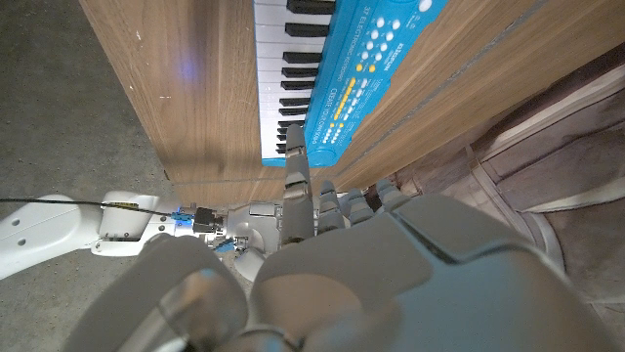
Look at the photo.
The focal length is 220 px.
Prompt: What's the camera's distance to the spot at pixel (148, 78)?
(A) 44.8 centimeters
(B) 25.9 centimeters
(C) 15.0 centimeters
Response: (B) 25.9 centimeters

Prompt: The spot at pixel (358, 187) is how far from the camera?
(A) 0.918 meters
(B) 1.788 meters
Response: (A) 0.918 meters

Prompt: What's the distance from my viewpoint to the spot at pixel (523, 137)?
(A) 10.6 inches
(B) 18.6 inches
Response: (B) 18.6 inches

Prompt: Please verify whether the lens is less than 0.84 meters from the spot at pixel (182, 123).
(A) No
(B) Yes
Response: (B) Yes

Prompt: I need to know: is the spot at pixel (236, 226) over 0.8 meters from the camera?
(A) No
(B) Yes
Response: (A) No

